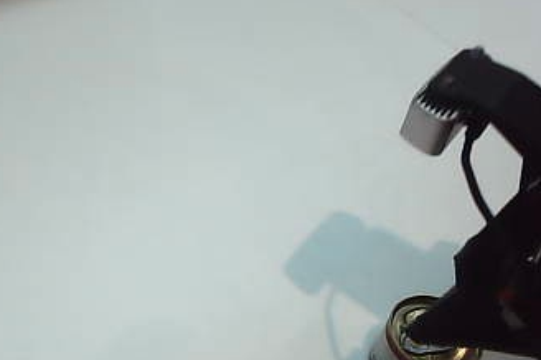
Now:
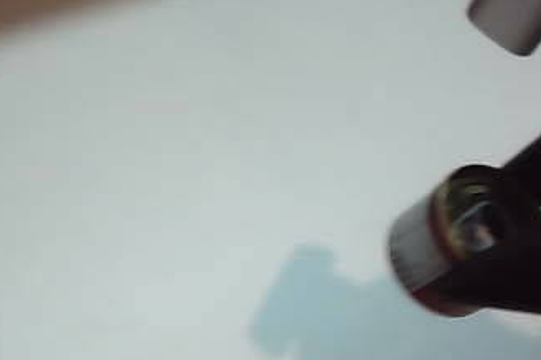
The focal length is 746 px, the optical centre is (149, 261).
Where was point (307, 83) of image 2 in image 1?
[148, 93]
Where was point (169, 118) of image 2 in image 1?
[11, 130]
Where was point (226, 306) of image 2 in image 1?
[75, 317]
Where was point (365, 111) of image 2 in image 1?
[203, 120]
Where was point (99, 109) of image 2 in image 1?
out of view
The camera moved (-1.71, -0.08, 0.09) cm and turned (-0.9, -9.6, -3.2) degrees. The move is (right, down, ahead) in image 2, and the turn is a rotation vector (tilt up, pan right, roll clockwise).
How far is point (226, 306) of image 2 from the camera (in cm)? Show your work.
Match in image 1: (75, 317)
Lens distortion: small
Corrected for the turn = (75, 317) rotated by (0.9, 9.6, 3.2) degrees = (198, 304)
Parallax in x = 198 - 226 = -28 px
Pixels from centre = 198 - 149 = 49 px
Depth = (focal length · move right - pixels from centre · move ahead) / parallax = (746 · (-1.71) - 49 · 0.09) / (-28) = (-1275.66 - 4.41) / (-28) = -1280.07 / (-28) = 45.7 cm
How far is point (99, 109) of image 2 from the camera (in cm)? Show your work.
Match in image 1: out of view, so can't triangulate
Depth by eye ≈ 56.3 cm
